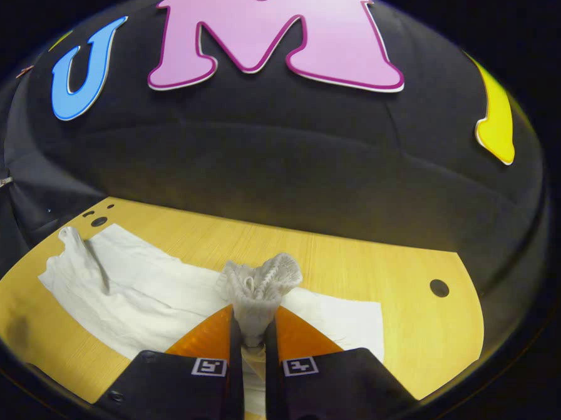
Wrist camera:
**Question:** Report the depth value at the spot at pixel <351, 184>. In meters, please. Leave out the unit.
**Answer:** 0.345

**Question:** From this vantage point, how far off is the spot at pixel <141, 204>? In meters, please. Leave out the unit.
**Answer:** 0.489

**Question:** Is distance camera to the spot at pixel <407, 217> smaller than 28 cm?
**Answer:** No

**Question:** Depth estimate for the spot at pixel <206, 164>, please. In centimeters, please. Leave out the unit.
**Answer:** 36.5

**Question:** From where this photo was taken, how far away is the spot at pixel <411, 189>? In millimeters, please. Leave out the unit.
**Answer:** 321

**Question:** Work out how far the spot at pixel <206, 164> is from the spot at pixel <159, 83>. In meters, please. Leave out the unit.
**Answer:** 0.211

